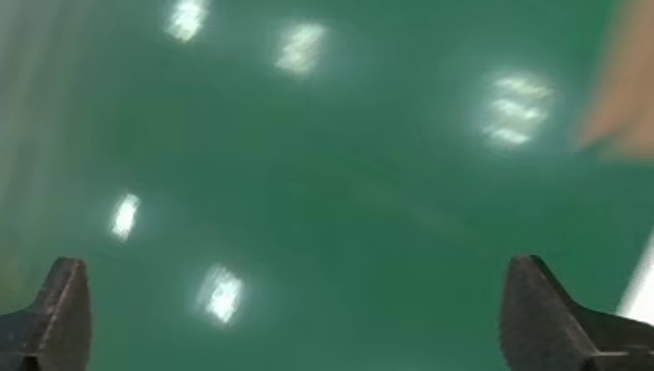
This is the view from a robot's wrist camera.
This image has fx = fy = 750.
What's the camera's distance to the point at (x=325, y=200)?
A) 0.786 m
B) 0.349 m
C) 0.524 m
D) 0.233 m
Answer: C
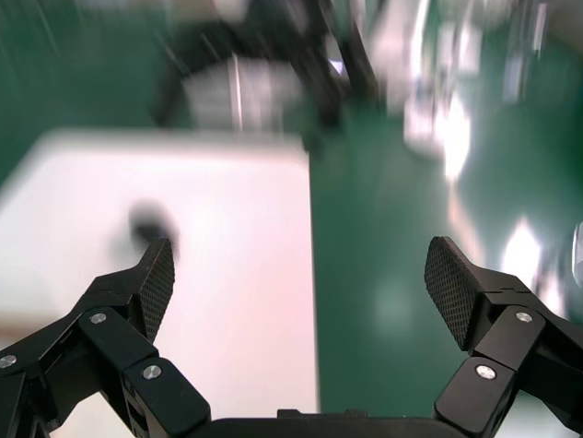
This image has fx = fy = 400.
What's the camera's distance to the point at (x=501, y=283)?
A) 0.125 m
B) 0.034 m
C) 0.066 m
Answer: A
